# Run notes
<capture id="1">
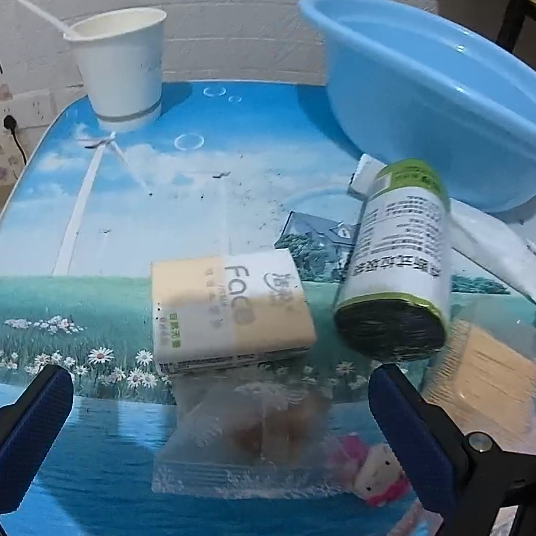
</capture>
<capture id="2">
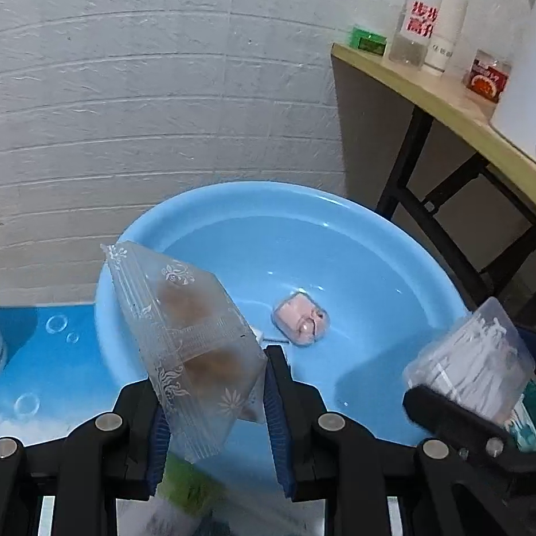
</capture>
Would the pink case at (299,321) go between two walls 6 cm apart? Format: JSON {"result": true}
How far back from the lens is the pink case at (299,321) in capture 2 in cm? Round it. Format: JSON {"result_cm": 29}
